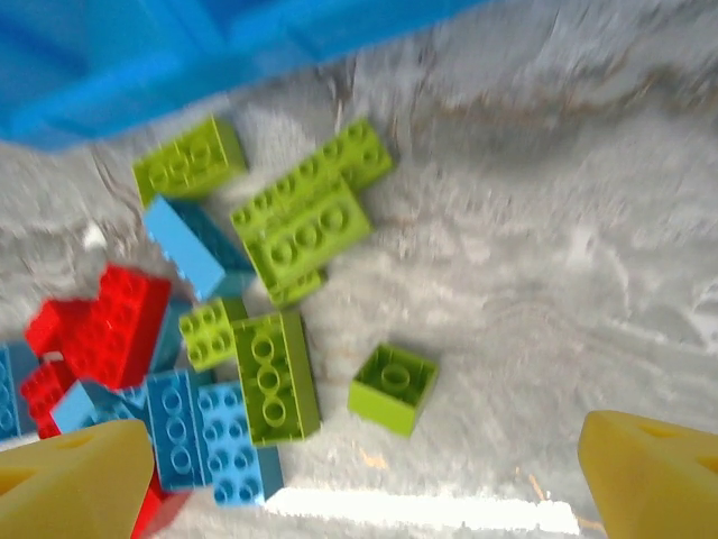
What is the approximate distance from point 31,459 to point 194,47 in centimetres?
18.8

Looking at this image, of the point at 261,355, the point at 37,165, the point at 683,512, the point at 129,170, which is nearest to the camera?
the point at 683,512

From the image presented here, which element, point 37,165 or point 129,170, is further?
point 37,165

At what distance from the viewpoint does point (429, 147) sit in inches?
8.79

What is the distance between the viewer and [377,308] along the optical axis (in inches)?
8.99

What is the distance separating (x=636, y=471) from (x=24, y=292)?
0.387 meters

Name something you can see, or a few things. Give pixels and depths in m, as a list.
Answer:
- small upside-down green brick (393,387): 0.197 m

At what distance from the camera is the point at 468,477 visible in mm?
209

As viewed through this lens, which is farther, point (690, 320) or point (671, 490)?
point (690, 320)

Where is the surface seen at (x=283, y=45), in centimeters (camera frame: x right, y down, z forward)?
(-3.6, -10.5, 20.4)

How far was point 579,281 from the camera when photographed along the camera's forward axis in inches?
7.74

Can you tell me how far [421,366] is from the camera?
20.7 cm

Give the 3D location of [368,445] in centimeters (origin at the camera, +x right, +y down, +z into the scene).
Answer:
(0.4, 9.1, 22.6)

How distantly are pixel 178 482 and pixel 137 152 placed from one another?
0.208 m

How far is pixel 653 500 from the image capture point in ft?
0.236

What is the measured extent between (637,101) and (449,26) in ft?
0.318

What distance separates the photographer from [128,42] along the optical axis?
29.3 cm

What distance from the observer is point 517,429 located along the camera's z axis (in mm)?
202
